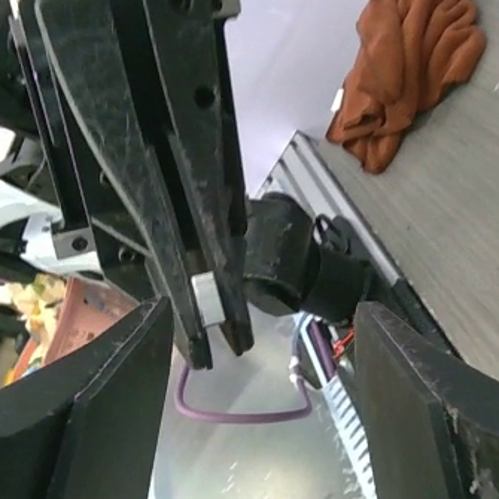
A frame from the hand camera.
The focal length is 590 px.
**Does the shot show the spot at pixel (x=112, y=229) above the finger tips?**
yes

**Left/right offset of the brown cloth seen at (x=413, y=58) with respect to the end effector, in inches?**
5.2 in right

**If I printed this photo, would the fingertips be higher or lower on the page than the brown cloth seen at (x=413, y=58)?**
lower

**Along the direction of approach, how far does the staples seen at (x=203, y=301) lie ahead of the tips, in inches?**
0.4 in

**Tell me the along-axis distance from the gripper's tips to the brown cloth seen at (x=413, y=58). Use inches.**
15.2 in

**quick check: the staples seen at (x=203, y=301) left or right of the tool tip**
left

